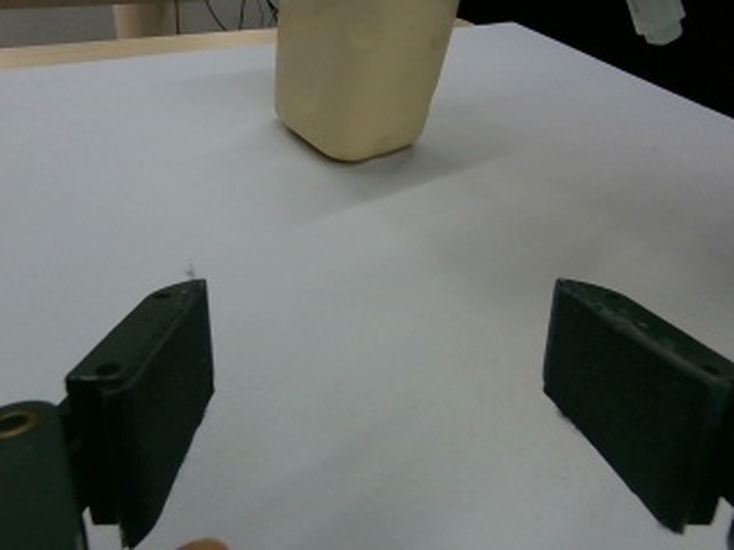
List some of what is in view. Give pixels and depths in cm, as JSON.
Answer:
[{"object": "pen holder", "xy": [363, 76], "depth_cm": 26.9}]

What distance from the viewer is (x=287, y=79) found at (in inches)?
11.90

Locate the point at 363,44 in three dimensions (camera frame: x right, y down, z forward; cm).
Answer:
(-0.2, -11.9, 25.7)

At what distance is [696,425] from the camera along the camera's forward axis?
7.1 cm

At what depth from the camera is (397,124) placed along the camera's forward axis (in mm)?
311

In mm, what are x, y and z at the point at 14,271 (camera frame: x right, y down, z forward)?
(-152, -1, 205)

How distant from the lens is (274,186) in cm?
28.6

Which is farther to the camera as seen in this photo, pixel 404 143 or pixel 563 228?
pixel 404 143

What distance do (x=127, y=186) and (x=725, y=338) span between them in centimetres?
32.0

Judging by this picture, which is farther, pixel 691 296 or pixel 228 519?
pixel 691 296

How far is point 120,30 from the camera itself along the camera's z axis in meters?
1.931

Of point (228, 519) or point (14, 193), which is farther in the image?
point (14, 193)

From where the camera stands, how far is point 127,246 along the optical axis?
0.751 ft

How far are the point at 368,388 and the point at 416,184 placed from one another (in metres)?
0.160

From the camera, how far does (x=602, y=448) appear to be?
0.089 m

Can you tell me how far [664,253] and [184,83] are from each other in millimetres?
346

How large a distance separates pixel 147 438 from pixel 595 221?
12.28 inches

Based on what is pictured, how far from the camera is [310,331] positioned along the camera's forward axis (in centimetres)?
21.2
